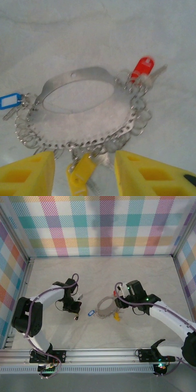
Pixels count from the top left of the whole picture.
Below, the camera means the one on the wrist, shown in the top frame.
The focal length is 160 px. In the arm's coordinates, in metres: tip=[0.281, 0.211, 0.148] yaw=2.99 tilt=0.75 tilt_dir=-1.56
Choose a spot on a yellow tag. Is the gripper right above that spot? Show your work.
Yellow tag: at (82, 169)
Spot straight below the gripper: (98, 150)
Offset right in the picture ≈ -0.022 m
Offset up in the picture ≈ -0.024 m
Picture right, in the arm's axes = (cos(yaw), sin(yaw)) = (cos(2.99), sin(2.99)) = (-0.989, 0.151)
Picture up, in the arm's axes = (-sin(yaw), cos(yaw)) = (-0.151, -0.989)
Move = offset right × picture right + offset up × picture up = -0.022 × (-0.989, 0.151) + (-0.024) × (-0.151, -0.989) = (0.025, 0.020) m
Goal = tip + move = (0.281, 0.211) + (0.025, 0.020) = (0.306, 0.231) m
Distance to move = √(0.025² + 0.020²) = 0.032 m
Lined up (within 0.02 m)? 0.032 ≥ 0.02, so no
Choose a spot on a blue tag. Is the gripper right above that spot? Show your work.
Blue tag: at (8, 101)
Spot straight below the gripper: (98, 150)
Offset right in the picture ≈ -0.148 m
Offset up in the picture ≈ 0.080 m
Picture right, in the arm's axes = (cos(yaw), sin(yaw)) = (cos(2.99), sin(2.99)) = (-0.989, 0.151)
Picture up, in the arm's axes = (-sin(yaw), cos(yaw)) = (-0.151, -0.989)
Move = offset right × picture right + offset up × picture up = -0.148 × (-0.989, 0.151) + 0.080 × (-0.151, -0.989) = (0.134, -0.101) m
Goal = tip + move = (0.281, 0.211) + (0.134, -0.101) = (0.415, 0.110) m
Distance to move = √(0.134² + (-0.101)²) = 0.168 m
Lined up (within 0.02 m)? 0.168 ≥ 0.02, so no
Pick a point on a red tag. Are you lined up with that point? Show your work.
Red tag: at (142, 66)
Spot straight below the gripper: (98, 150)
Offset right in the picture ≈ 0.071 m
Offset up in the picture ≈ 0.119 m
Picture right, in the arm's axes = (cos(yaw), sin(yaw)) = (cos(2.99), sin(2.99)) = (-0.989, 0.151)
Picture up, in the arm's axes = (-sin(yaw), cos(yaw)) = (-0.151, -0.989)
Move = offset right × picture right + offset up × picture up = 0.071 × (-0.989, 0.151) + 0.119 × (-0.151, -0.989) = (-0.088, -0.107) m
Goal = tip + move = (0.281, 0.211) + (-0.088, -0.107) = (0.193, 0.104) m
Distance to move = √((-0.088)² + (-0.107)²) = 0.139 m
Lined up (within 0.02 m)? 0.139 ≥ 0.02, so no
